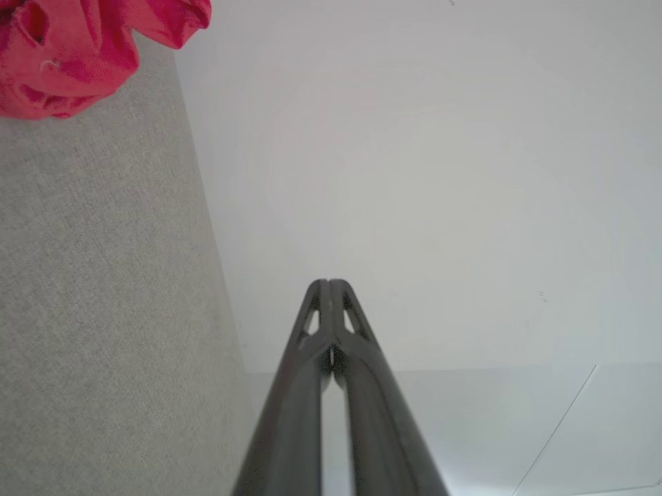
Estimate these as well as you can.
1. Does the spot at [251, 82] lie beyond 19cm of the camera? True or false?
true
2. When you look at this picture and think about how far things are from the camera, which would you say is nearer, the spot at [19, 105] or the spot at [241, 244]? Tell me briefly.
The spot at [19, 105], it seems.
3. Say whether the spot at [129, 259] sits closer to the lens than the spot at [74, 266] does. True or false?
false
4. Which lies at the greater depth: the spot at [97, 273] or the spot at [603, 105]? Answer in a sentence.
The spot at [603, 105] is further away.
5. Measure the straight-line distance from the spot at [129, 259] to the spot at [97, 273]. Tell me briefly.
About 3.2cm, straight-line.
